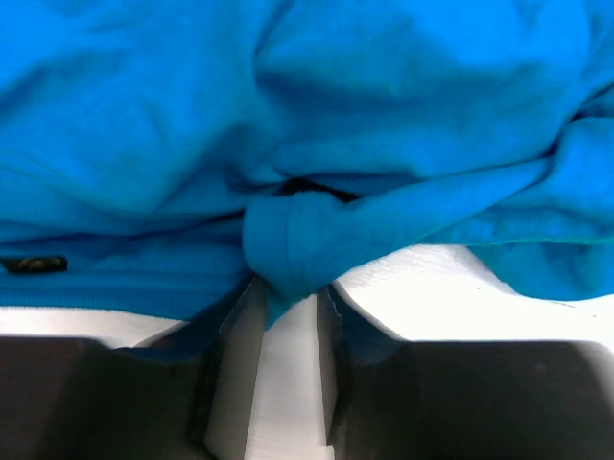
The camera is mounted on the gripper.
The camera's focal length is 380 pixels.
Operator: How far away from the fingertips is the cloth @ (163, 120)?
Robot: ~7.4 cm
